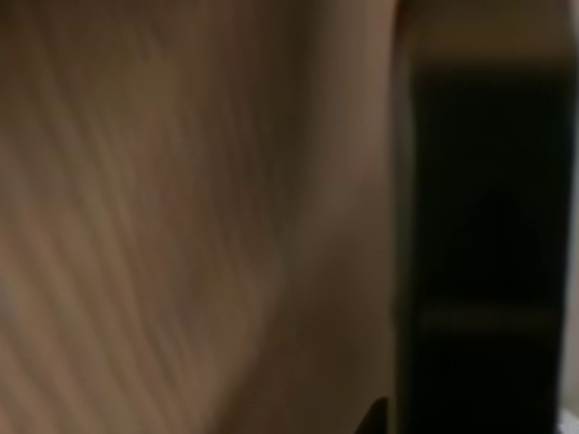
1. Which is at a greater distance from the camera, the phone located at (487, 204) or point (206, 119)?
point (206, 119)
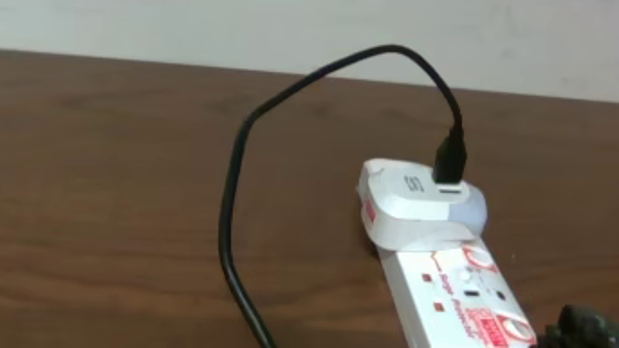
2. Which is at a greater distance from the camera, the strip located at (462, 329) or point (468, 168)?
point (468, 168)
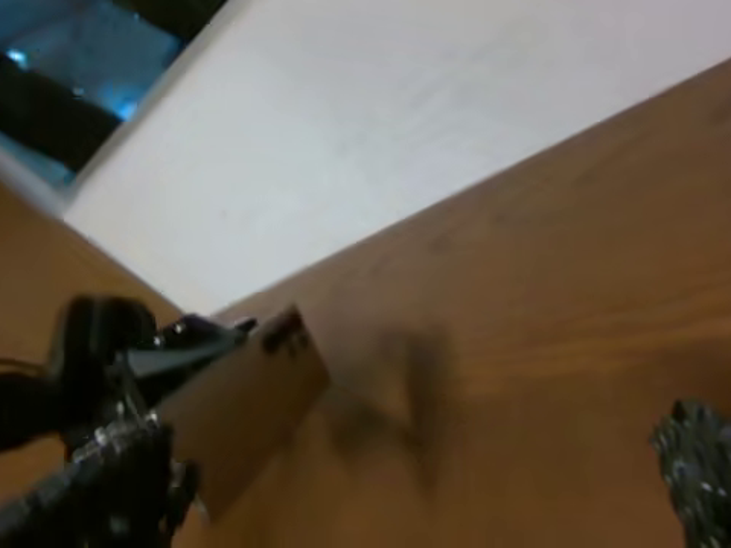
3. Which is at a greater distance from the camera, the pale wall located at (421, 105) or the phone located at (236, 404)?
the pale wall
